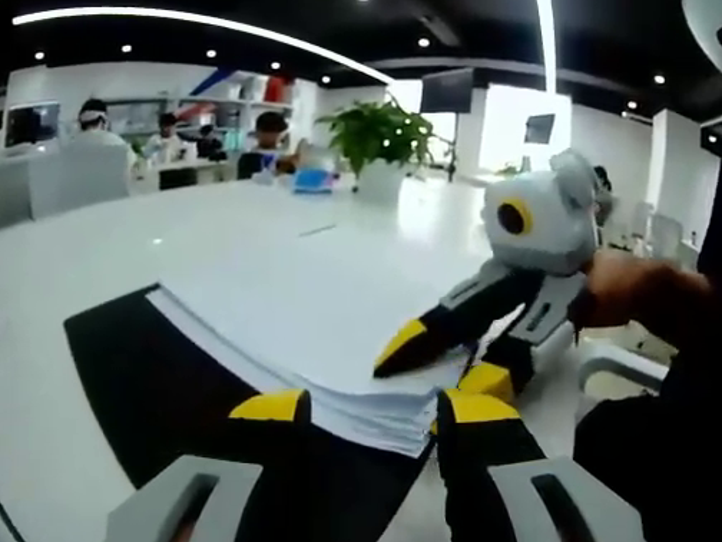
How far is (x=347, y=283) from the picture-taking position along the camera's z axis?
1.131ft

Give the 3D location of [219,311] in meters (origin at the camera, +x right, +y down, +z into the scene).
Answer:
(-0.131, 0.038, 0.258)

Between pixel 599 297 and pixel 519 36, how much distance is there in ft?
15.78

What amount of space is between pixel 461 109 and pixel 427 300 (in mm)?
2026

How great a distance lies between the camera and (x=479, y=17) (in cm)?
270.8

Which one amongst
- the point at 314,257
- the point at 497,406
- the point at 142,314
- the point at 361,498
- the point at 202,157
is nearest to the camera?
the point at 497,406

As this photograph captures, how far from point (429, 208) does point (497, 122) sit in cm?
474.6

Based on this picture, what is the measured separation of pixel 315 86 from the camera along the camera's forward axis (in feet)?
19.23

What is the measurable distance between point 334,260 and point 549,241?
29.3cm

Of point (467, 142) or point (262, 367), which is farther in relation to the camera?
point (467, 142)

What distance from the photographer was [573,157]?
147mm

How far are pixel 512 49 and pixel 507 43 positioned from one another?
0.733 ft

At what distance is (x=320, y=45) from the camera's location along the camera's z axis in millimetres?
4309

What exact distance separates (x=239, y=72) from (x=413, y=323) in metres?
6.08

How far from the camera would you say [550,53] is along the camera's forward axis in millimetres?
2485

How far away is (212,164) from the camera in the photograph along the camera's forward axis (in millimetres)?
2776

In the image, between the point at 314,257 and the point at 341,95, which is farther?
the point at 341,95

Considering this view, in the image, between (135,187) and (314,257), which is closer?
(314,257)

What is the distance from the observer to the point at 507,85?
4208mm

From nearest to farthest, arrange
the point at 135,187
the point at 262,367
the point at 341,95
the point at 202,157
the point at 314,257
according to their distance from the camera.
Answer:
1. the point at 262,367
2. the point at 314,257
3. the point at 135,187
4. the point at 202,157
5. the point at 341,95

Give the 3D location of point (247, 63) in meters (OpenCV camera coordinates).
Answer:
(-2.175, -3.869, 4.446)

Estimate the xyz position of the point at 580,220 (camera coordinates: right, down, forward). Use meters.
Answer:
(0.133, -0.030, 0.147)

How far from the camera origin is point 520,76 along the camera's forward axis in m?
4.04
